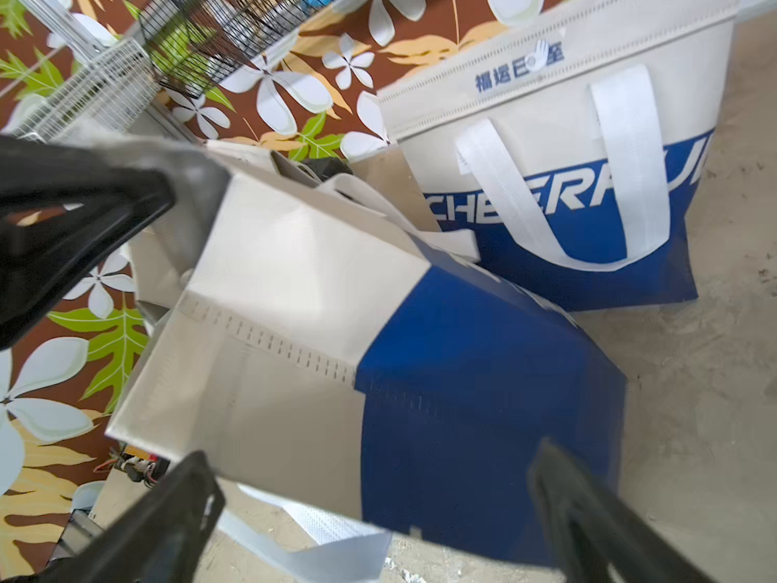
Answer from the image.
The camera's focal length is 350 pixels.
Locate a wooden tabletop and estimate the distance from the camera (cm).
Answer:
I can't find the wooden tabletop in this picture.
